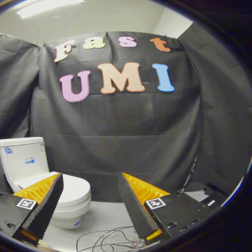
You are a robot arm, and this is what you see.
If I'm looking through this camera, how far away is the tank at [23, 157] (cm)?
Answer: about 47.1 cm
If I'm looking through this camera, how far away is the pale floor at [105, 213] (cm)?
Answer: about 65.2 cm
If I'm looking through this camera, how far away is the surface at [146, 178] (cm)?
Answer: about 82.9 cm
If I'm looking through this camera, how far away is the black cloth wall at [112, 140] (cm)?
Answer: about 83.2 cm
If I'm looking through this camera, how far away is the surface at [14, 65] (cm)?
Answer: about 50.6 cm
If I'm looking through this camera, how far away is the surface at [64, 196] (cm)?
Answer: about 35.9 cm
